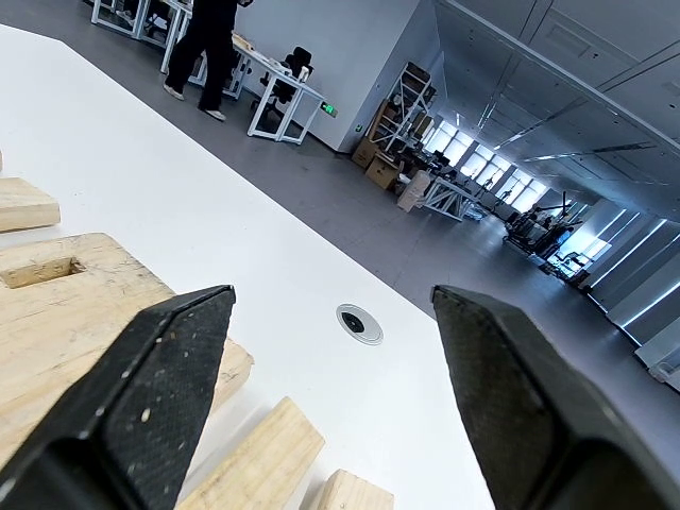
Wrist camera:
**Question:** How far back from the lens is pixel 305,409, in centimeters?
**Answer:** 22.1 centimeters

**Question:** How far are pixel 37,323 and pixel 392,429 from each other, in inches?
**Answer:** 9.0 inches

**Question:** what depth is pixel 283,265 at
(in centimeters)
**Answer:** 35.2 centimeters

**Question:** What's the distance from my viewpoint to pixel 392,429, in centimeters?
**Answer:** 24.9 centimeters

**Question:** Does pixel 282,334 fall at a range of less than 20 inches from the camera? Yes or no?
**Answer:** yes

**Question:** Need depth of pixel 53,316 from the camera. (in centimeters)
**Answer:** 15.3 centimeters

